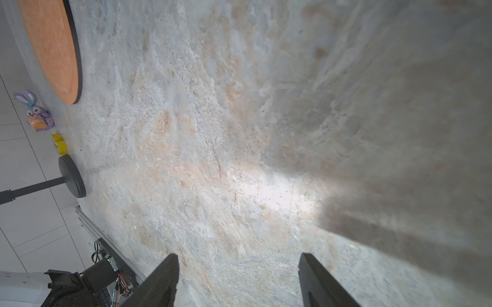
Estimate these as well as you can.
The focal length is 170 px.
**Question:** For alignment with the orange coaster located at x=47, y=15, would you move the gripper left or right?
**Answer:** left

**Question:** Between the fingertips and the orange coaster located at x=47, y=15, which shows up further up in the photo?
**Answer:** the orange coaster located at x=47, y=15

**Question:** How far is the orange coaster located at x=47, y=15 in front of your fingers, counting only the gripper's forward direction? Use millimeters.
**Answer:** 242mm

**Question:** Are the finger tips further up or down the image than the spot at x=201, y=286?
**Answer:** up

